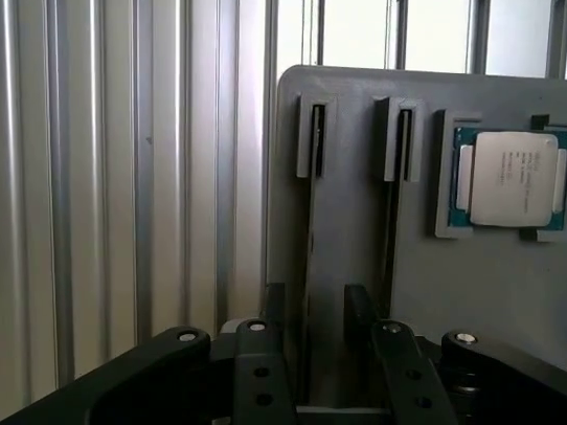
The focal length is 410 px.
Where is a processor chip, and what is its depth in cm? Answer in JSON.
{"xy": [514, 162], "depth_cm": 17.9}
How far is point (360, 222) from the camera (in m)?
0.20
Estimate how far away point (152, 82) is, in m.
0.20
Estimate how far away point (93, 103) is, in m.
0.20
